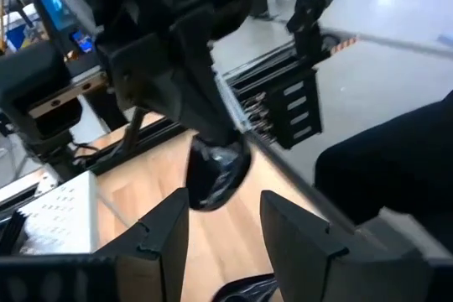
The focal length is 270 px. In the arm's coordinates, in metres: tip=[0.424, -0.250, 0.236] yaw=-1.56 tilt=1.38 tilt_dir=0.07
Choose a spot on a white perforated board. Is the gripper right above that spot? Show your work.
White perforated board: pixel (60, 226)
Spot straight below the gripper: below the image
Error right in the image: about -0.167 m
Error up in the image: about 0.092 m
Image right, in the arm's axes = (cos(yaw), sin(yaw)) = (cos(-1.56), sin(-1.56)) = (0.011, -1.000)
Image up, in the arm's axes = (-sin(yaw), cos(yaw)) = (1.000, 0.011)
Move = error right * image right + error up * image up = -0.167 * (0.011, -1.000) + 0.092 * (1.000, 0.011) = (0.090, 0.168) m
Goal = tip + move = (0.424, -0.250) + (0.090, 0.168) = (0.514, -0.082) m
Length of the move = sqrt(0.090^2 + 0.168^2) = 0.191 m
Lined up (within 0.02 m)? 0.191 >= 0.02, so no
